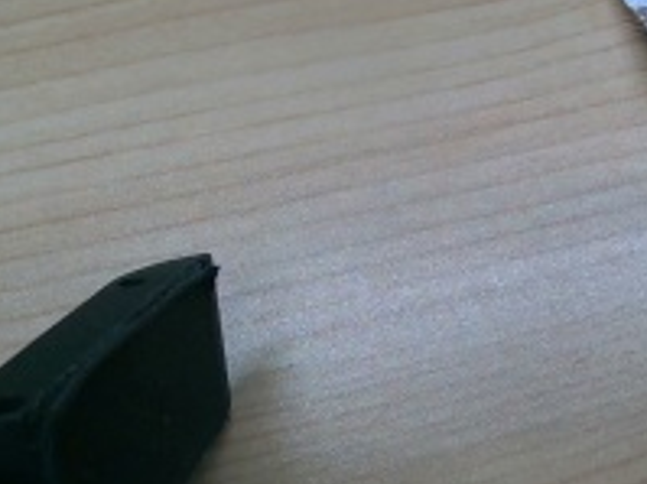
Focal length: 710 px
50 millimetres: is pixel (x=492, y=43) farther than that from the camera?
yep
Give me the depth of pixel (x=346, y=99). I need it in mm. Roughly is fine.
I'd estimate 127 millimetres.
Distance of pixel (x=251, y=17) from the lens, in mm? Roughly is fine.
139 millimetres, roughly.
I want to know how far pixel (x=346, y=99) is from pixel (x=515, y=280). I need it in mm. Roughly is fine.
Around 45 millimetres.
